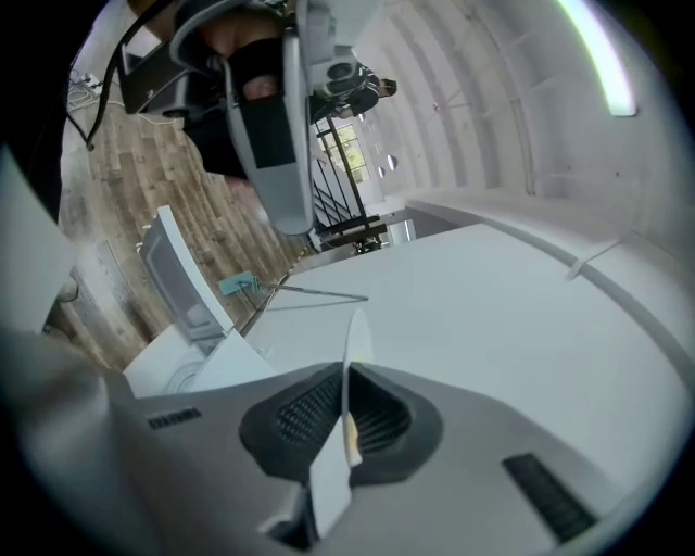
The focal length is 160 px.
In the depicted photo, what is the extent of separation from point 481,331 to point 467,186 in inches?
153.88

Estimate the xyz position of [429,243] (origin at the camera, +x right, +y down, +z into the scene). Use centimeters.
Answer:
(64.5, -28.1, 122.0)

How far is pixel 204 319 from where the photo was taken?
0.33m

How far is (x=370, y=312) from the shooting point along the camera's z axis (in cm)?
77.0

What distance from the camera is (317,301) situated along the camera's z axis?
1.03 meters

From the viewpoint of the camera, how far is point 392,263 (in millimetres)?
1135

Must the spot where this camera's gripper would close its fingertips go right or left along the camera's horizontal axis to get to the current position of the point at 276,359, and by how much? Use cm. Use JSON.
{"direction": "left", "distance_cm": 32.8}

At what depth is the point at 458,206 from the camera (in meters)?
1.73

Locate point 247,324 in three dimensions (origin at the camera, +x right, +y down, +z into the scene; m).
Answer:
(-0.775, 0.345, 1.111)

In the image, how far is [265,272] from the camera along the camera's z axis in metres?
1.49

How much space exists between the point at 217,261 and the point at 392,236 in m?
5.01

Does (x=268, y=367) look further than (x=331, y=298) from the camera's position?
No

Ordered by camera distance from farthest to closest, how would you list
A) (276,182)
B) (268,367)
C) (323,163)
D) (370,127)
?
(370,127) > (323,163) > (268,367) > (276,182)

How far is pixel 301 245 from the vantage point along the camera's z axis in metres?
2.29

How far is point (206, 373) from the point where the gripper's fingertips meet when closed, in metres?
0.36

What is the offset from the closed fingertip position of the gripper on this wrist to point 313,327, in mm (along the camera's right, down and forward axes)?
(-174, 195, 703)

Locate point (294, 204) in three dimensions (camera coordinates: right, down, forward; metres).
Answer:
(-0.030, -0.041, 0.084)

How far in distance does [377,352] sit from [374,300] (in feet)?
1.05

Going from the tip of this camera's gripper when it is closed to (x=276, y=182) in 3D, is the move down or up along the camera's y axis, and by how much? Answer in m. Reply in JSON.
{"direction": "up", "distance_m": 0.101}

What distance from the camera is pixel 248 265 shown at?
129.8 cm

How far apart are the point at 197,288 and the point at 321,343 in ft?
1.73

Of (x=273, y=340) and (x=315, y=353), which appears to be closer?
(x=315, y=353)

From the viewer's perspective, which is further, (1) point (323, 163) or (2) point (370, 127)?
(2) point (370, 127)

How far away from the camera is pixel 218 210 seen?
1045mm

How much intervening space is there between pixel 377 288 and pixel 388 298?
0.13 meters

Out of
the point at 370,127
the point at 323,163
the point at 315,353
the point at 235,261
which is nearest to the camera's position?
the point at 315,353

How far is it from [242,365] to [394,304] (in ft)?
2.12
